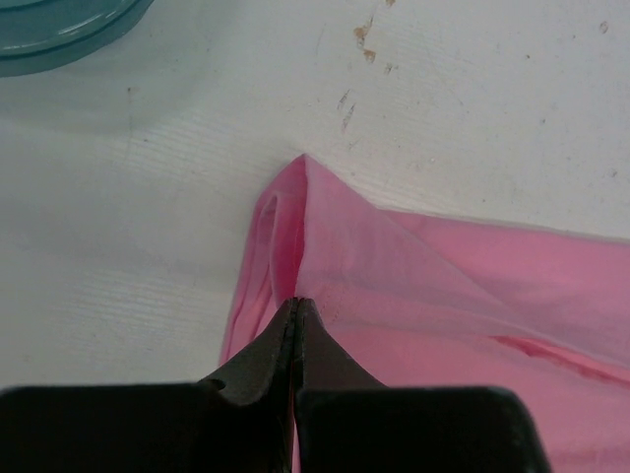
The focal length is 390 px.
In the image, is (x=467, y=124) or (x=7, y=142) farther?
(x=467, y=124)

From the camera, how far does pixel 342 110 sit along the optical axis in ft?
0.777

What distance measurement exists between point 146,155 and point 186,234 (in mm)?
49

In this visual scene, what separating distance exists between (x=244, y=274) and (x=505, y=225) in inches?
7.22

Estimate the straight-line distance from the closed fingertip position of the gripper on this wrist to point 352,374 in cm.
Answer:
7.2

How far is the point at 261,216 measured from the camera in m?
0.228

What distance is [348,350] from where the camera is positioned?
0.253 m

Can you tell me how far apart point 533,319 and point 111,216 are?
0.953ft

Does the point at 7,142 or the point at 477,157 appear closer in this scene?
the point at 7,142

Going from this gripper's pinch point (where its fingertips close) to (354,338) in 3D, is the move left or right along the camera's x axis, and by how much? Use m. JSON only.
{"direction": "right", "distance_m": 0.030}

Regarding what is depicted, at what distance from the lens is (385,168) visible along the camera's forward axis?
0.247m

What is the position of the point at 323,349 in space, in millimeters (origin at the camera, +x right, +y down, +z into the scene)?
(0, 27, 93)

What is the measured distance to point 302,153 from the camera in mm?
234

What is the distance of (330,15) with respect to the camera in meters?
0.230

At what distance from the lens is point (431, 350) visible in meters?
0.268

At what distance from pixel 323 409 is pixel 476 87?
0.895 ft

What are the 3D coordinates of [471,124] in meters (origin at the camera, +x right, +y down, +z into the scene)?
(0.101, -0.077, 0.257)

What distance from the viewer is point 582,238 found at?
0.930 feet

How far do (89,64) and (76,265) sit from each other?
110 millimetres

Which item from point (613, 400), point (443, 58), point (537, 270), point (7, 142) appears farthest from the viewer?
point (613, 400)

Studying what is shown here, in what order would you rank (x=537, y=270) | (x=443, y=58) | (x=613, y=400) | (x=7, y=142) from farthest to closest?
(x=613, y=400) > (x=537, y=270) > (x=443, y=58) > (x=7, y=142)

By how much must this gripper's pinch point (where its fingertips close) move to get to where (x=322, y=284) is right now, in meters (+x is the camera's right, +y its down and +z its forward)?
(0.009, 0.003, 0.086)

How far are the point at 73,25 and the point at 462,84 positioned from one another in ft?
0.718

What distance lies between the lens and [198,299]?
229 mm

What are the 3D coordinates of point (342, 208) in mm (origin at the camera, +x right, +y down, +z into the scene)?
(13, -19, 238)

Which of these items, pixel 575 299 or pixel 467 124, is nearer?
pixel 467 124

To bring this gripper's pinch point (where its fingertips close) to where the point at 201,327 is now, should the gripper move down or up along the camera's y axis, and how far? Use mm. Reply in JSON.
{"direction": "down", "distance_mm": 29}
